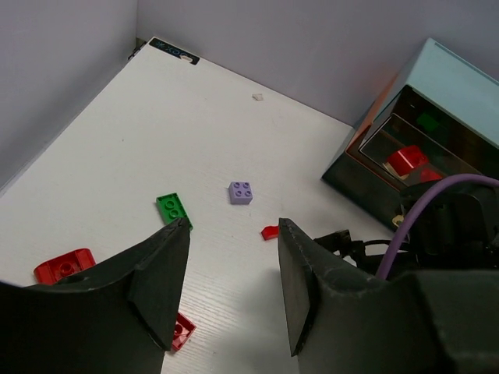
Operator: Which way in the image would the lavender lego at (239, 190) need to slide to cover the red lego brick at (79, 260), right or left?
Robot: Left.
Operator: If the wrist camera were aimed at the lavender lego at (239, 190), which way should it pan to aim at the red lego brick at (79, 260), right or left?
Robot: Left.
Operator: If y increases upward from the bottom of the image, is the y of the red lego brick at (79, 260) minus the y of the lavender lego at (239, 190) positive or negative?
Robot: Negative.
